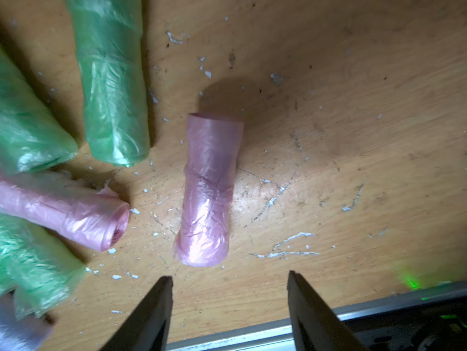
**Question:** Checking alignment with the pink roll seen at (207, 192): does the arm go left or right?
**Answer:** It's left for the pink roll seen at (207, 192).

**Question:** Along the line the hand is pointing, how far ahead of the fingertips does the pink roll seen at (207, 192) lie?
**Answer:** 48mm forward.

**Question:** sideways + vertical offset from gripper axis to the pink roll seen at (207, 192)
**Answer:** The gripper should go 13mm left and 21mm up.

